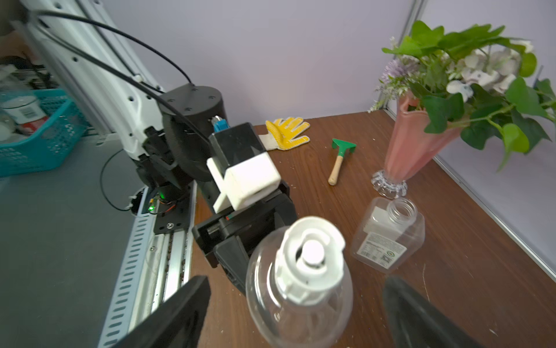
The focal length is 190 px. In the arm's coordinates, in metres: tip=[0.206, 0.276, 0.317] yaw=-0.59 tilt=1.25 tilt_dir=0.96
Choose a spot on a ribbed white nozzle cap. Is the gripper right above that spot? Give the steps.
Ribbed white nozzle cap: at (310, 259)
Spot straight below the gripper: (288, 286)
Gap right in the image ~ 0.007 m
Gap up in the image ~ 0.002 m
Image right, in the arm's axes = (cos(yaw), sin(yaw)) = (cos(-0.59), sin(-0.59)) = (0.831, -0.556)
Image up, in the arm's axes = (-sin(yaw), cos(yaw)) = (0.556, 0.831)
Move = gap right * image right + gap up * image up = 0.007 * (0.831, -0.556) + 0.002 * (0.556, 0.831) = (0.007, -0.002) m
New position = tip + move = (0.206, 0.276) + (0.007, -0.002) = (0.213, 0.274) m
Distance to move = sqrt(0.007**2 + (-0.002)**2) = 0.007 m
Lined up (within 0.02 m)? 0.007 < 0.02, so yes
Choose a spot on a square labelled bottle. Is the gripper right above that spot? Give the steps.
Square labelled bottle: at (388, 238)
Spot straight below the gripper: (288, 286)
Gap right in the image ~ 0.172 m
Gap up in the image ~ 0.126 m
Image right, in the arm's axes = (cos(yaw), sin(yaw)) = (cos(-0.59), sin(-0.59)) = (0.831, -0.556)
Image up, in the arm's axes = (-sin(yaw), cos(yaw)) = (0.556, 0.831)
Move = gap right * image right + gap up * image up = 0.172 * (0.831, -0.556) + 0.126 * (0.556, 0.831) = (0.213, 0.009) m
New position = tip + move = (0.206, 0.276) + (0.213, 0.009) = (0.419, 0.285) m
Distance to move = sqrt(0.213**2 + 0.009**2) = 0.213 m
Lined up (within 0.02 m)? 0.213 >= 0.02, so no
